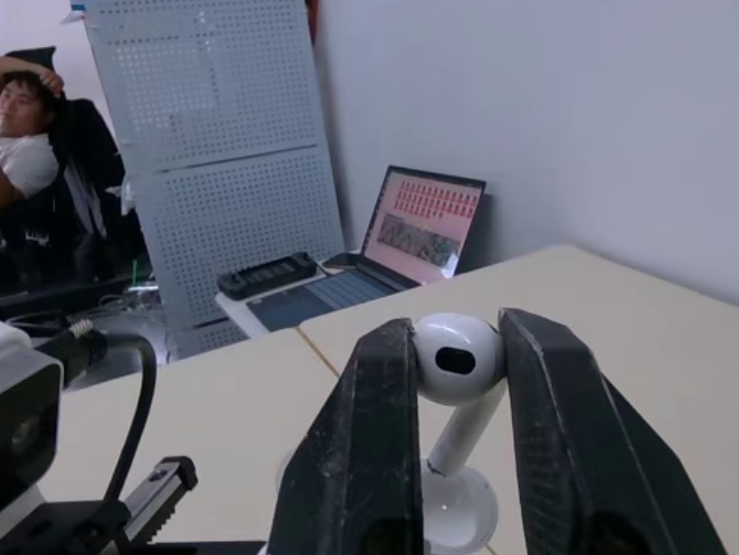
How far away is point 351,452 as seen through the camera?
0.066 m

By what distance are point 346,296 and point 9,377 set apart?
0.894m

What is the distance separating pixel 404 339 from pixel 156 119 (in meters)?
1.276

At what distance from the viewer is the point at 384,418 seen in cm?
7.0

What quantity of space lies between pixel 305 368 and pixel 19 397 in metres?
0.463

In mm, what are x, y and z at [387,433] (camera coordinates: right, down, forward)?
(2, 18, 68)

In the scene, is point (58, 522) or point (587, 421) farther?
point (58, 522)

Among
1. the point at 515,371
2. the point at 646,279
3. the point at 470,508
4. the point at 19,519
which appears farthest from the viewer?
the point at 646,279

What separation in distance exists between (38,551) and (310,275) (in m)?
0.990

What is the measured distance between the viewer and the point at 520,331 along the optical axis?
0.293ft

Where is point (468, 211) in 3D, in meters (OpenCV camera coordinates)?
(0.164, -0.109, 0.975)

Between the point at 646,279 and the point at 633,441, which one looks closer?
the point at 633,441

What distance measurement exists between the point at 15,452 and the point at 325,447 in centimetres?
13.1

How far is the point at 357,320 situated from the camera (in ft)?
2.320

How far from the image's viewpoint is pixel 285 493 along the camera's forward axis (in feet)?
0.215

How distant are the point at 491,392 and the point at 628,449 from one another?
3.5 centimetres

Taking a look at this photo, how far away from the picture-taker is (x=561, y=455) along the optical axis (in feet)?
0.213

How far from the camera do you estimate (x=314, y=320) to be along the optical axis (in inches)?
28.22

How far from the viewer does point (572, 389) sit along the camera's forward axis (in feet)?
0.235

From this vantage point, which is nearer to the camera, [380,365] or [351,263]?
[380,365]

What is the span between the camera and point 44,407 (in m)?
0.167

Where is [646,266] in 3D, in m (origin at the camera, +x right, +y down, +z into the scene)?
(0.365, -0.015, 0.761)

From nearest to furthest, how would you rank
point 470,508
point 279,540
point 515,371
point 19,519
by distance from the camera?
1. point 279,540
2. point 515,371
3. point 470,508
4. point 19,519
